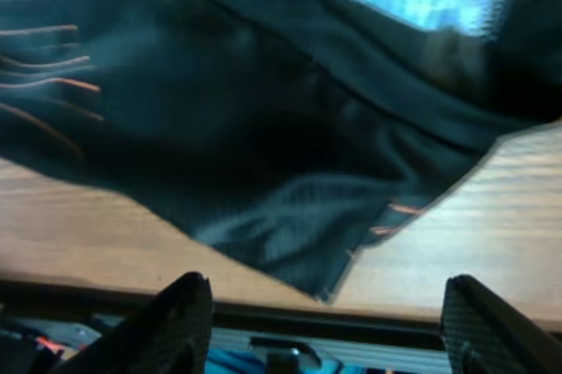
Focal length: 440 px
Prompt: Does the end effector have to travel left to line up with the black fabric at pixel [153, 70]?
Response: Yes

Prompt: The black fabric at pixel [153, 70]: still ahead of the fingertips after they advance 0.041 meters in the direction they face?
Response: Yes

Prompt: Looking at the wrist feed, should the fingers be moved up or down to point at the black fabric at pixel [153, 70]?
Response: up

